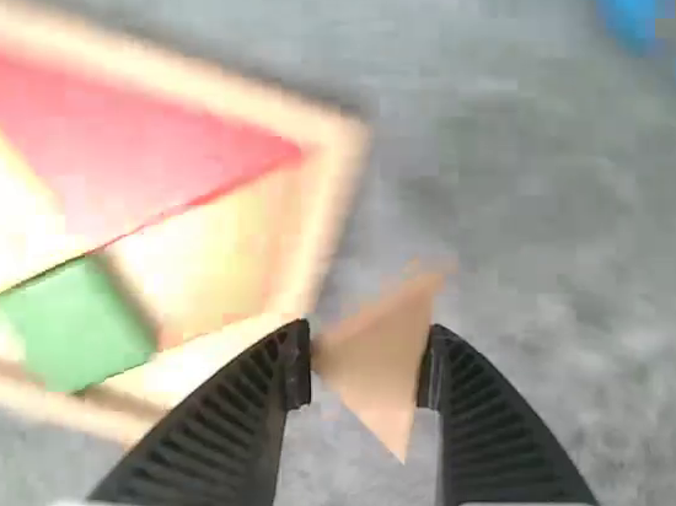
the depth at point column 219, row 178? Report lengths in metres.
approximately 0.148 m

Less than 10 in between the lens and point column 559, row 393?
yes

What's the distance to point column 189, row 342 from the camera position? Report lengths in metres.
approximately 0.177 m

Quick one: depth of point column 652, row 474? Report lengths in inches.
approximately 7.4 in

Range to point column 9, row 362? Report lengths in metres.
approximately 0.182 m

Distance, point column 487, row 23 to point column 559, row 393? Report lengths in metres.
approximately 0.116 m

